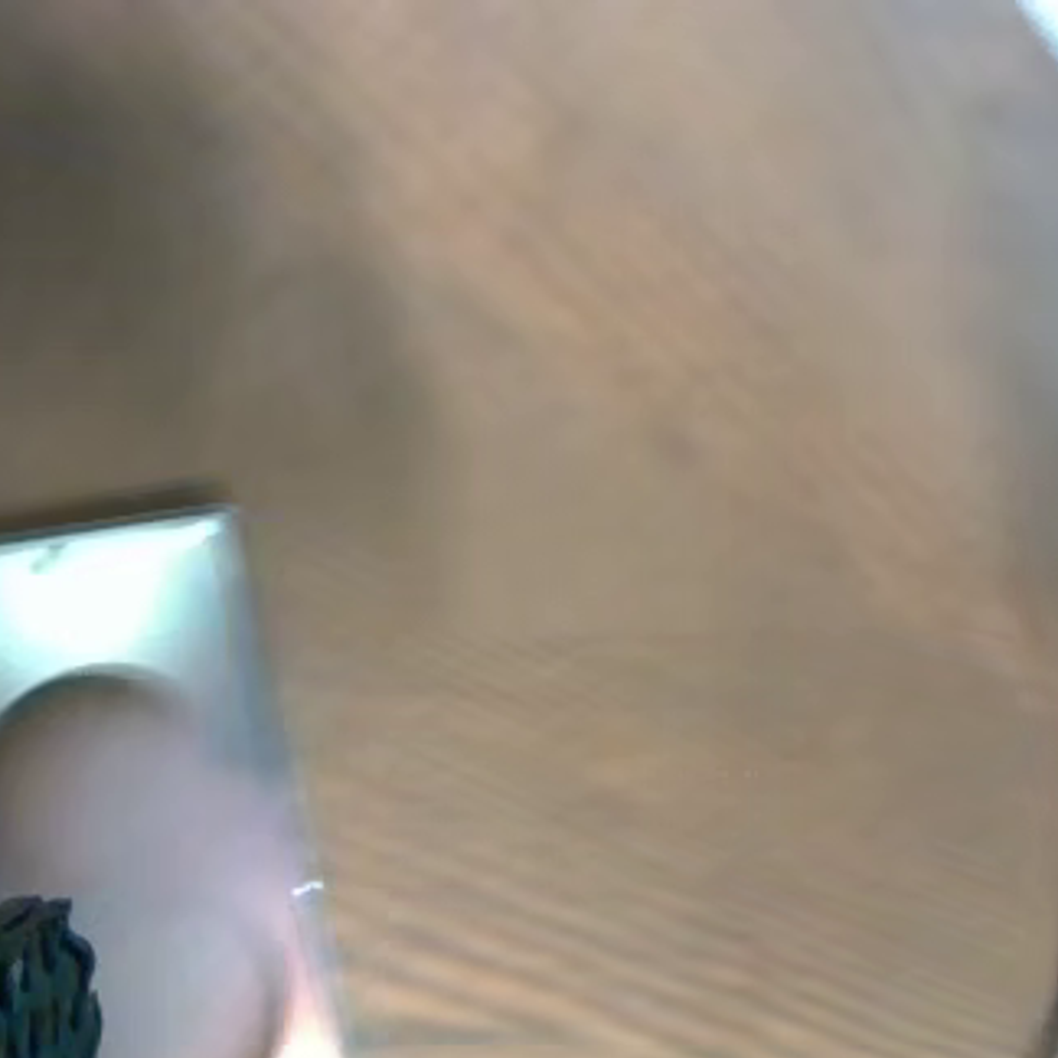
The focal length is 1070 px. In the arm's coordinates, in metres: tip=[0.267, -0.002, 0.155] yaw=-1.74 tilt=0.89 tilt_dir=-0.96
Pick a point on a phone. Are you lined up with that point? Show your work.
Phone: at (50, 690)
Spot straight below the gripper: (64, 819)
Gap right in the image ≈ -0.006 m
Gap up in the image ≈ 0.026 m
Image right, in the arm's axes = (cos(yaw), sin(yaw)) = (cos(-1.74), sin(-1.74)) = (-0.168, -0.986)
Image up, in the arm's axes = (-sin(yaw), cos(yaw)) = (0.986, -0.168)
Move = gap right × image right + gap up × image up = -0.006 × (-0.168, -0.986) + 0.026 × (0.986, -0.168) = (0.027, 0.002) m
New position = tip + move = (0.267, -0.002) + (0.027, 0.002) = (0.294, 0.000) m
Distance to move = √(0.027² + 0.002²) = 0.027 m
Lined up (within 0.02 m)? 0.027 ≥ 0.02, so no
